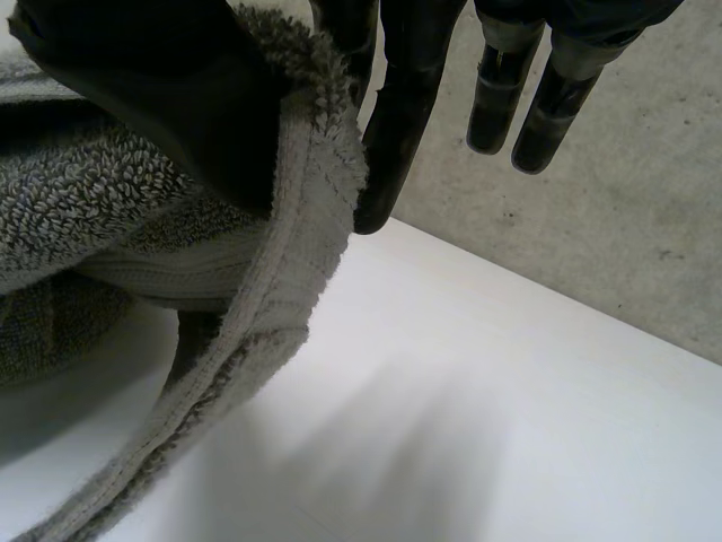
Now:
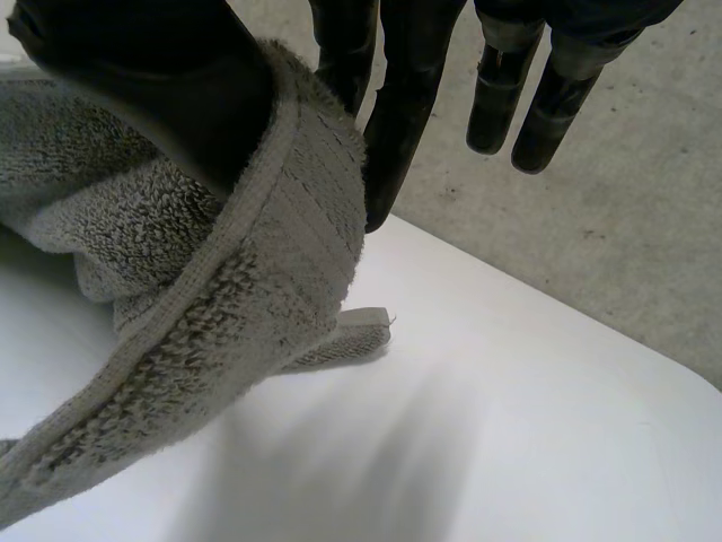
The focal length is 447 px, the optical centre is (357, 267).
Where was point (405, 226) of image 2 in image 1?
[462, 254]
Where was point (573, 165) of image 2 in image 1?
[644, 183]
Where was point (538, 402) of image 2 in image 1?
[642, 448]
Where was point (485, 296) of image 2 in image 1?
[558, 326]
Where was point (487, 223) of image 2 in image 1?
[550, 247]
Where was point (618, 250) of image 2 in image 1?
[701, 270]
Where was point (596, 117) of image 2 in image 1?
[667, 132]
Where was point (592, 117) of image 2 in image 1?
[663, 132]
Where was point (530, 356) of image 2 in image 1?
[620, 392]
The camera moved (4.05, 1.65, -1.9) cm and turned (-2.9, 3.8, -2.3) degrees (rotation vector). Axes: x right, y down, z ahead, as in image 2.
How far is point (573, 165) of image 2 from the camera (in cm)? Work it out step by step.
Same point in image 1: (644, 183)
Lens distortion: small
Without the rotation = (644, 183) rotated by (2.9, -3.8, 2.3) degrees = (610, 174)
Parallax in x = 610 - 573 = 37 px
Pixels from centre = 610 - 357 = 253 px
Depth = (focal length * move right - pixels from centre * move ahead) / parallax = (447 * 4.05 - 253 * (-1.9)) / 37 = (1810.35 - (-480.7)) / 37 = 2291.05 / 37 = 61.9 cm
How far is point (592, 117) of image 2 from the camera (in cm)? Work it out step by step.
Same point in image 1: (663, 132)
Lens distortion: small
Without the rotation = (663, 132) rotated by (2.9, -3.8, 2.3) degrees = (631, 125)
Parallax in x = 631 - 592 = 39 px
Pixels from centre = 631 - 357 = 274 px
Depth = (focal length * move right - pixels from centre * move ahead) / parallax = (447 * 4.05 - 274 * (-1.9)) / 39 = (1810.35 - (-520.6)) / 39 = 2330.95 / 39 = 59.8 cm
